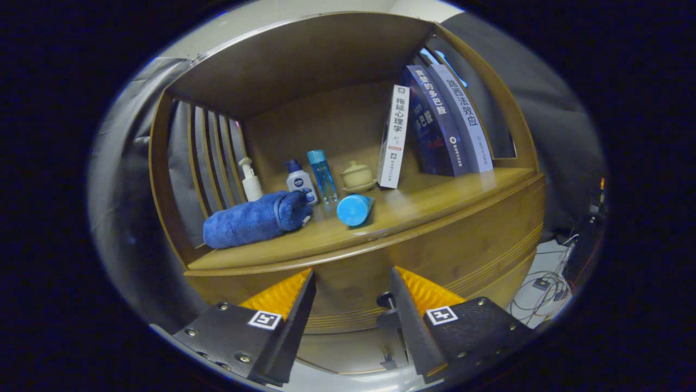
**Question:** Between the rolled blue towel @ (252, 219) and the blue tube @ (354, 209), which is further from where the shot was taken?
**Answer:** The rolled blue towel is further away.

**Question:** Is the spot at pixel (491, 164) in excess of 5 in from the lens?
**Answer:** yep

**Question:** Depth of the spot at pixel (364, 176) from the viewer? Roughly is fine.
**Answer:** The camera is 39 cm from the spot at pixel (364, 176).

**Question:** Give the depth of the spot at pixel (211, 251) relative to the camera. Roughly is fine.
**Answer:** Approximately 22 cm.

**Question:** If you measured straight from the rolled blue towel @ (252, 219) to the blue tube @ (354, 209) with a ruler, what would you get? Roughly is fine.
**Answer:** It comes to 14 cm.

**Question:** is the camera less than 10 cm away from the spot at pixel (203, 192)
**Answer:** nope

